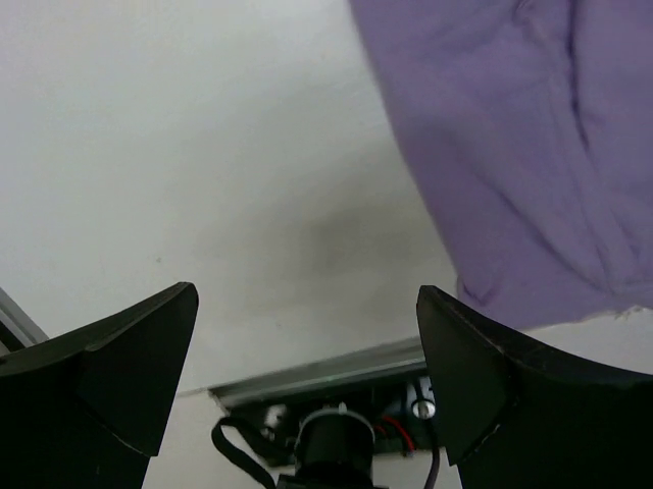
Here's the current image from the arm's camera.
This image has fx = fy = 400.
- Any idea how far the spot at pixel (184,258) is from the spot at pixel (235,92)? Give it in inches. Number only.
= 5.1
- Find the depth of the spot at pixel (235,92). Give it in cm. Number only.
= 23.6
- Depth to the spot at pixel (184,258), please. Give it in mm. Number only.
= 301
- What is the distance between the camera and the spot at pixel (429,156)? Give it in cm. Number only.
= 23.8
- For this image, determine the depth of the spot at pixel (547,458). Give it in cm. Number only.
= 6.6
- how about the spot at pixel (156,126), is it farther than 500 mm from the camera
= no
